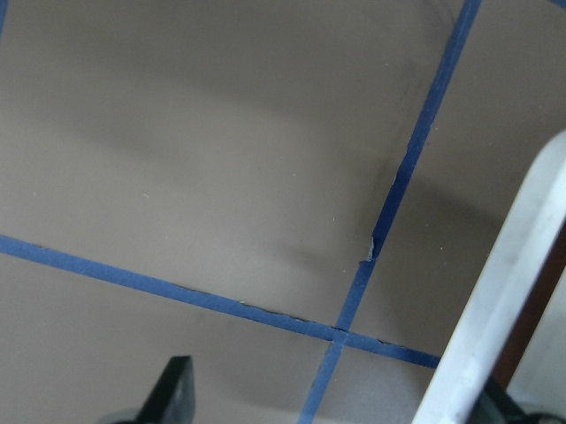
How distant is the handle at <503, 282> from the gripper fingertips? About 0.076 metres.
